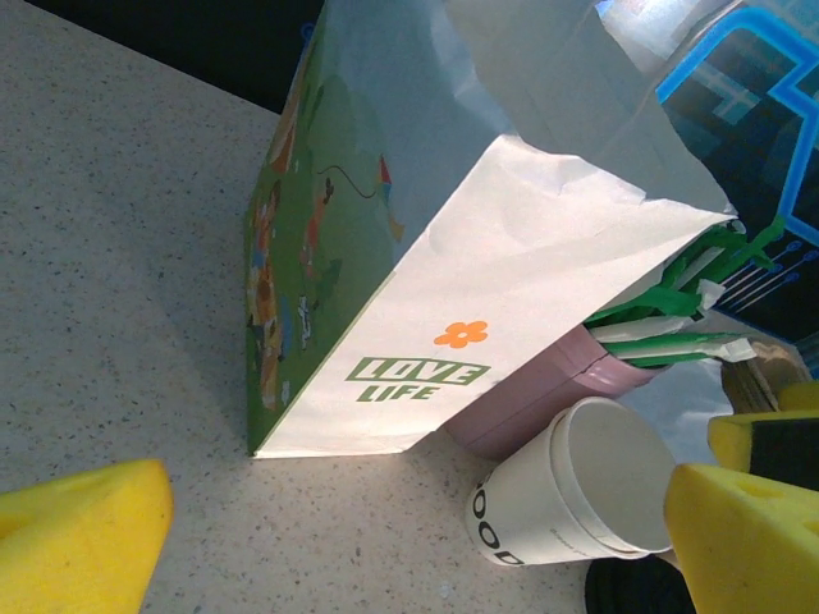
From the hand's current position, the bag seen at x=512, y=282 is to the right.
